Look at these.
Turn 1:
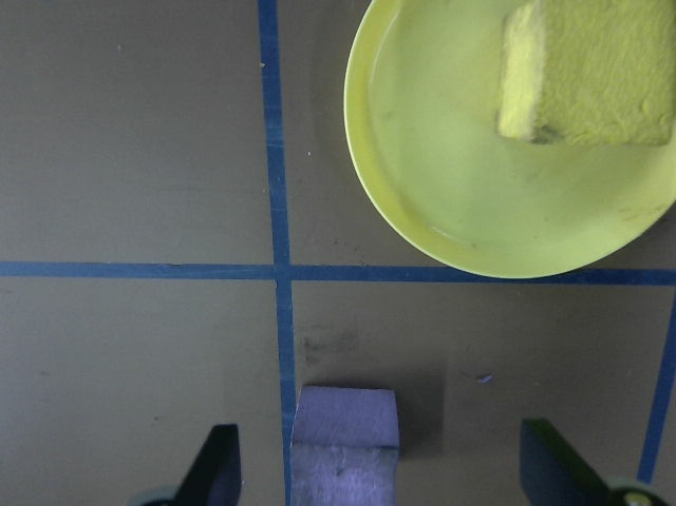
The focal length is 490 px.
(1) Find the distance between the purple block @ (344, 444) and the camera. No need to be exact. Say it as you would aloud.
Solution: Two hundred sixty-six millimetres.
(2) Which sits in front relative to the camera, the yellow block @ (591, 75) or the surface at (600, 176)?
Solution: The yellow block @ (591, 75).
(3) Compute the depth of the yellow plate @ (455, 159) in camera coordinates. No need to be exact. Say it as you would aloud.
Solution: Two hundred sixty-eight millimetres.
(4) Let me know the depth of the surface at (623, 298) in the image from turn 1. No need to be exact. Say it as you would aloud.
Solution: Two hundred eighty-eight millimetres.
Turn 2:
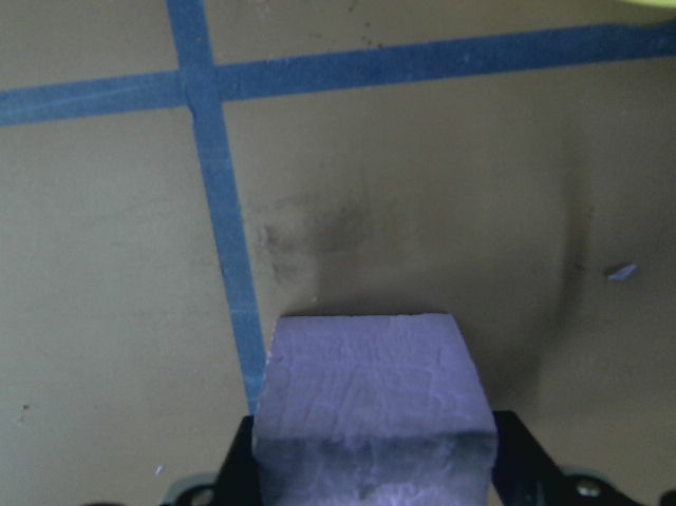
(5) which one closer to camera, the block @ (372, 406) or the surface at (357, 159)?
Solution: The block @ (372, 406).
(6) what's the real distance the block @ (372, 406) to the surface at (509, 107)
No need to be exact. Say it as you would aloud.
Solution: Ninety-two millimetres.
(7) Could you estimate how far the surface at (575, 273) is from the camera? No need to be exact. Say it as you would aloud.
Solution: One hundred sixty-one millimetres.
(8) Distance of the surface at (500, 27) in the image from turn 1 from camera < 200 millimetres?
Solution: No.
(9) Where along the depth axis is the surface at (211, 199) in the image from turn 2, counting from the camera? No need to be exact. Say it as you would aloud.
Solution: One hundred fifty-five millimetres.
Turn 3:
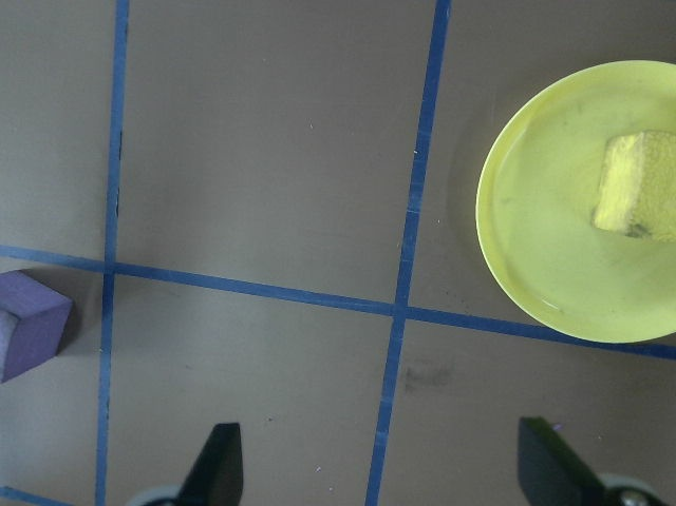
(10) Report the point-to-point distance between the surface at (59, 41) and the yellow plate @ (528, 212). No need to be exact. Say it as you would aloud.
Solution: Three hundred fifty-eight millimetres.
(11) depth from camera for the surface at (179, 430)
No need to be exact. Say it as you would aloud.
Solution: Four hundred one millimetres.
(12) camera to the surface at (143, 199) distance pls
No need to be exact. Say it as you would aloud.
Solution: Three hundred sixty-nine millimetres.
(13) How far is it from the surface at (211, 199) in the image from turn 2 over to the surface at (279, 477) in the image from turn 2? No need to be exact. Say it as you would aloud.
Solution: Eighty-five millimetres.
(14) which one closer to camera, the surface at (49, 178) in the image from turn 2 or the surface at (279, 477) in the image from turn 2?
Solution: The surface at (279, 477) in the image from turn 2.
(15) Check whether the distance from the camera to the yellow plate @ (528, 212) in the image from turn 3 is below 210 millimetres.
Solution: No.
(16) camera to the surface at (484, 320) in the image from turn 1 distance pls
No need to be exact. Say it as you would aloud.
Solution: Two hundred ninety-eight millimetres.
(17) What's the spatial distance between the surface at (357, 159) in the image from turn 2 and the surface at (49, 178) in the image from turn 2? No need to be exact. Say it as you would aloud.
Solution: Ninety-seven millimetres.
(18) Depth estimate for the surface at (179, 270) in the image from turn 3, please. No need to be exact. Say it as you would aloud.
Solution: Three hundred seventy-six millimetres.
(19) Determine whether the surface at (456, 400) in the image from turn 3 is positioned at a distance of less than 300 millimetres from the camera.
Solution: No.
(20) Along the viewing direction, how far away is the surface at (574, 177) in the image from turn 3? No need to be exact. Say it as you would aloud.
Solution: Three hundred thirty millimetres.
